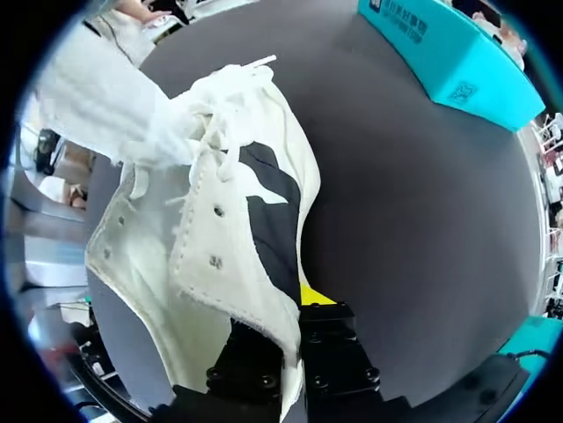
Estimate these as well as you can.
The z-distance from the camera to pixel (x=353, y=139) is 16.1 cm.
From the viewpoint of this photo, pixel (x=416, y=102) is 16.2 cm away.
The camera sees pixel (x=375, y=153) at a depth of 15.7 cm.
